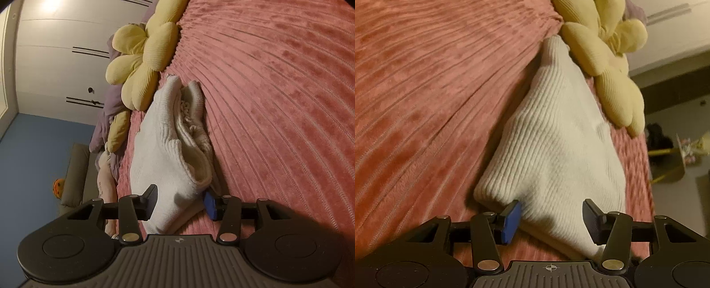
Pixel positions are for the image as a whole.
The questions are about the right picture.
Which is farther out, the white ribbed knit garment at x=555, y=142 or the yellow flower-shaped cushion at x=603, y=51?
the yellow flower-shaped cushion

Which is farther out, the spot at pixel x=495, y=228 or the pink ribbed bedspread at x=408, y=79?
the pink ribbed bedspread at x=408, y=79

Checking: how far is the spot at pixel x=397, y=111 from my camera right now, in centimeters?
12.4 centimeters

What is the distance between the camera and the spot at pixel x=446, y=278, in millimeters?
51 millimeters

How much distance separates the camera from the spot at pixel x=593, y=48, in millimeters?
436 millimeters

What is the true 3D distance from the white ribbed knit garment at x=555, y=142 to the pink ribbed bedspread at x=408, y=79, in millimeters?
139 millimeters

